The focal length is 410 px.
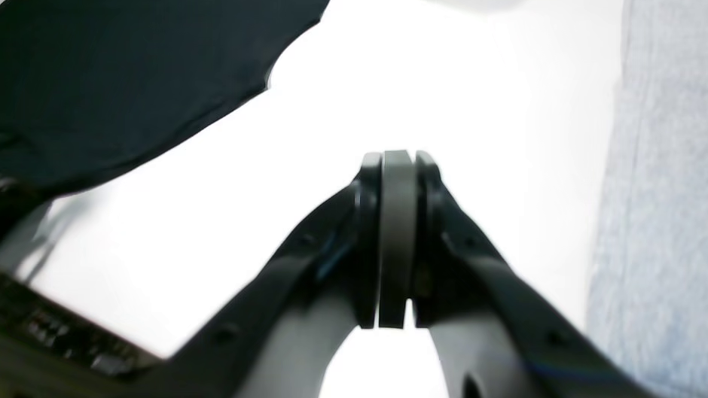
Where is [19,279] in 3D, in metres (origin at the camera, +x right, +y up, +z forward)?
(-0.266, -0.065, 0.354)

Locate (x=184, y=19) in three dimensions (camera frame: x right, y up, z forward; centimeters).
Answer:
(-21.7, 23.2, 55.8)

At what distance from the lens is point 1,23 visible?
2.255 feet

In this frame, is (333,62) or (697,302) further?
(333,62)

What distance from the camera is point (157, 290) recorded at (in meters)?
0.312

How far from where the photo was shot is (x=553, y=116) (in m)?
0.309

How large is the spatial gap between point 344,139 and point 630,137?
222 millimetres

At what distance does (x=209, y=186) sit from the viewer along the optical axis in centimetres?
35.9

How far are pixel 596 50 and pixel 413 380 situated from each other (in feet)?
1.033

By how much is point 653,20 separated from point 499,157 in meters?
0.209

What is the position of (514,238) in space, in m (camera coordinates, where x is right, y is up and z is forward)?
(0.105, -0.026, 0.259)

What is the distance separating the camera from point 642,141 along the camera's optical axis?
0.276 metres

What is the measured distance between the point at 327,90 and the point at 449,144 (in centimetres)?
13.9

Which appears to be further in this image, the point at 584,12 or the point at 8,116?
the point at 8,116

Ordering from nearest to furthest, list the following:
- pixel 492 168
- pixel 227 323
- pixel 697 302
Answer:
1. pixel 227 323
2. pixel 697 302
3. pixel 492 168

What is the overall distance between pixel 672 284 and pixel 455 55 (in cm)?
26.3

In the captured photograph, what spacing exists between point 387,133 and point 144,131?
0.259 meters

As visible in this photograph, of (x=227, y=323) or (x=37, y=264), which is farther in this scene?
(x=37, y=264)

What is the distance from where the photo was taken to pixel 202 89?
45.9 centimetres

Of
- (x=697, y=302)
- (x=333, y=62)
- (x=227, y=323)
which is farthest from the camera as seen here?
(x=333, y=62)

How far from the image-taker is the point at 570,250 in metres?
0.244

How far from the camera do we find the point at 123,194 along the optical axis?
0.379 m

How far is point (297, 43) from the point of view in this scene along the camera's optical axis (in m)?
0.457
